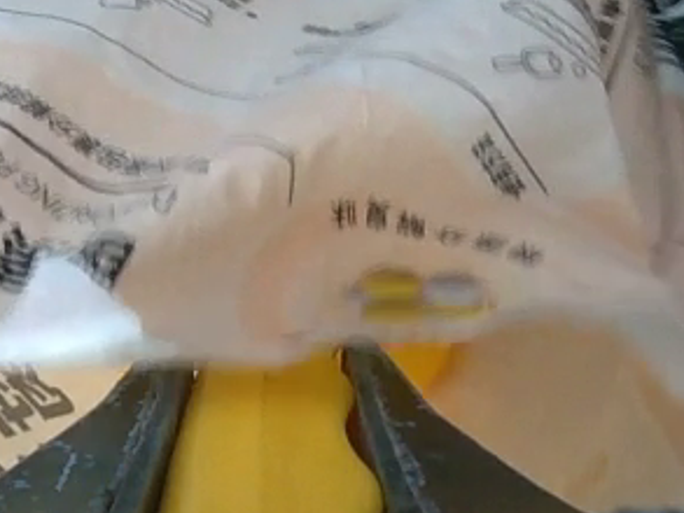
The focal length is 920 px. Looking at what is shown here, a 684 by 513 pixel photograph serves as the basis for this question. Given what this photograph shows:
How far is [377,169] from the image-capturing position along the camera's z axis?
0.445 feet

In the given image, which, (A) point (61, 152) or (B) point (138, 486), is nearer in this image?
(B) point (138, 486)

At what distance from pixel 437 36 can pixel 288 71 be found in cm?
2.8

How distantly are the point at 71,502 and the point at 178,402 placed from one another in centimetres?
3.3

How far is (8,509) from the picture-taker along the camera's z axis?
0.08 m

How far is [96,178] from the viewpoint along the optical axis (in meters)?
0.14

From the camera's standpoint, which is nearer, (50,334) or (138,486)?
(138,486)

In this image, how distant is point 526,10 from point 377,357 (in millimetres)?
71

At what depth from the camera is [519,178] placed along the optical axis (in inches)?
5.54

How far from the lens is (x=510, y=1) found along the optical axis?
16.4cm

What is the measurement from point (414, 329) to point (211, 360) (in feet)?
0.10

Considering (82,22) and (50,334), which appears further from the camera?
(82,22)

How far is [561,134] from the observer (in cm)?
14.7

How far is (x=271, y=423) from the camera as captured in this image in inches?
4.16

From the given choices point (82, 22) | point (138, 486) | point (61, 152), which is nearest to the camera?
point (138, 486)

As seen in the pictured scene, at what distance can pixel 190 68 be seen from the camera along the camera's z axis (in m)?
0.17

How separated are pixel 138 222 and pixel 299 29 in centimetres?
6.9

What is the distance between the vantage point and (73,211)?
140 mm

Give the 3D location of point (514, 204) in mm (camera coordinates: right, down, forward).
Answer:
(26, -8, 139)

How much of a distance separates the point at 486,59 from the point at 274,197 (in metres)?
0.05

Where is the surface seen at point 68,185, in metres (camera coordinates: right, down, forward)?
(-0.044, -0.011, 0.144)

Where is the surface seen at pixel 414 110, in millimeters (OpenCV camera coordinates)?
(11, -22, 140)

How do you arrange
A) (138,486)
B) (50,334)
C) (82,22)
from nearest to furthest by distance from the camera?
(138,486) < (50,334) < (82,22)
